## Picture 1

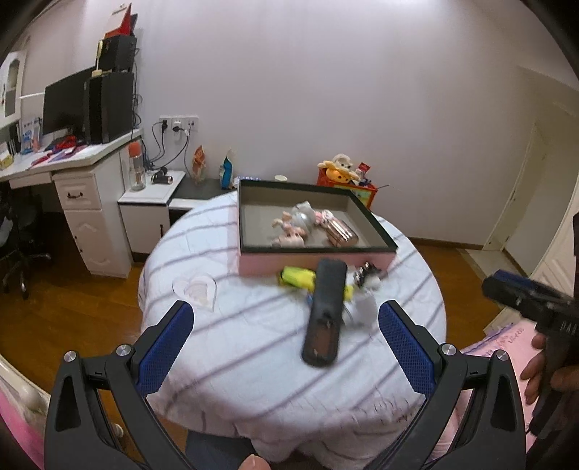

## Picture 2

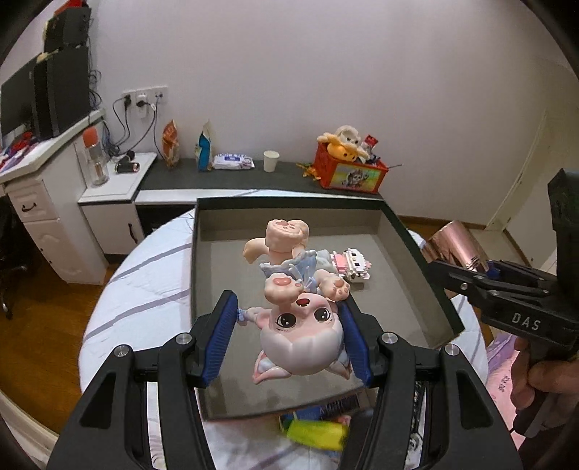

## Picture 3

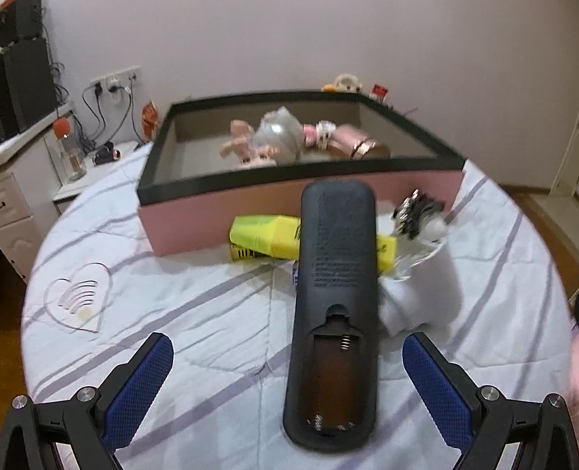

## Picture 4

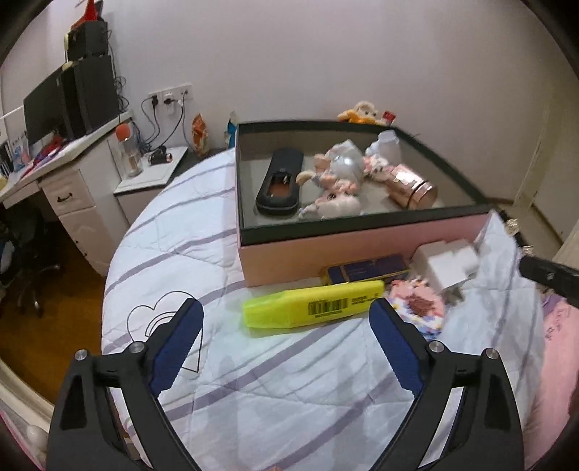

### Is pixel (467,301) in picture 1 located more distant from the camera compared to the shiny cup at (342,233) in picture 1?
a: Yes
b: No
a

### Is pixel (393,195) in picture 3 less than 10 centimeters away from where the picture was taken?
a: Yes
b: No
b

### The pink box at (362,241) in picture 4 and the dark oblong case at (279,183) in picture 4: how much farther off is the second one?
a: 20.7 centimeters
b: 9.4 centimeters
b

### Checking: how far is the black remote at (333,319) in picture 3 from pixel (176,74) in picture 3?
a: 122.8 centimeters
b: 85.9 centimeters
a

